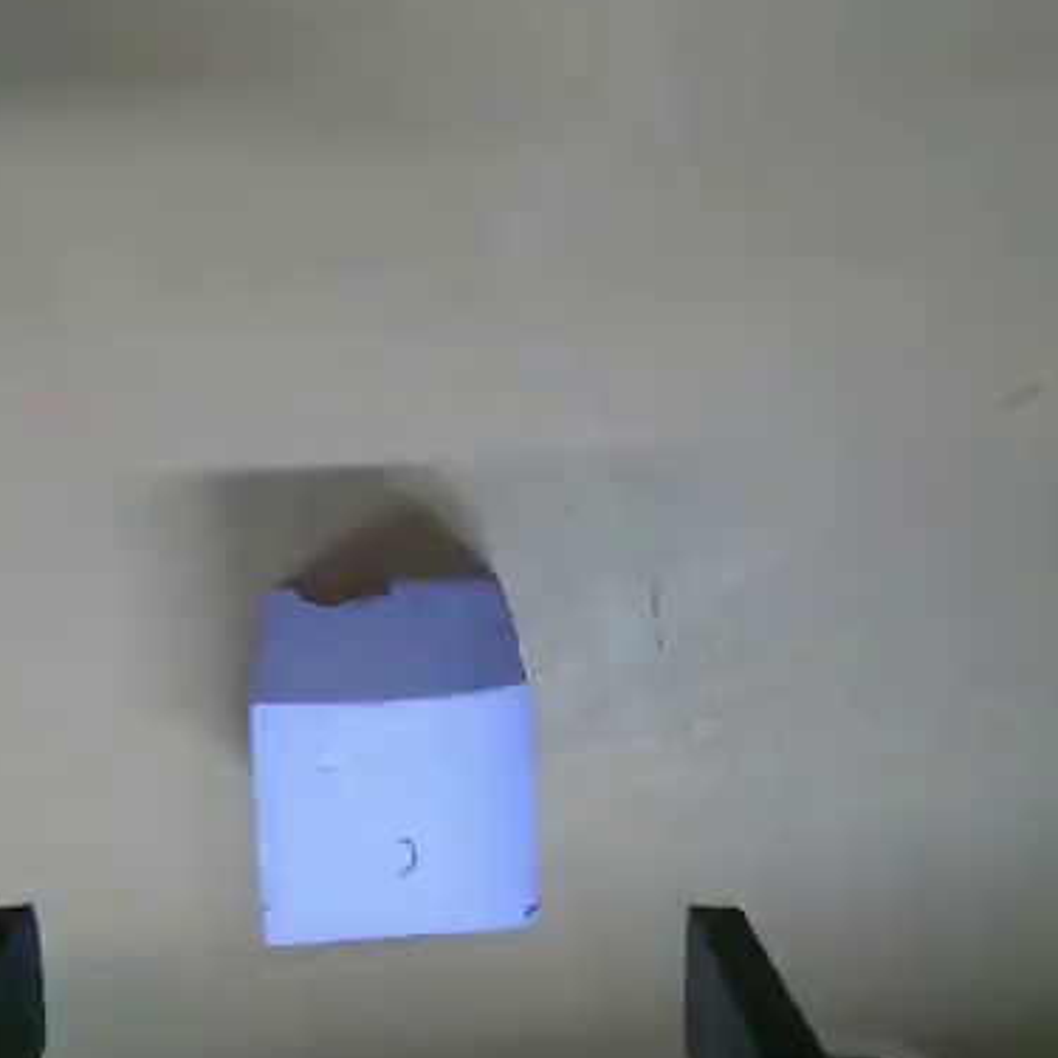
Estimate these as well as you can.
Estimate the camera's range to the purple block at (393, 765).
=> Roughly 218 mm from the viewpoint.
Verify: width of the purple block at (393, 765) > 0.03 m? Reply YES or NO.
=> YES
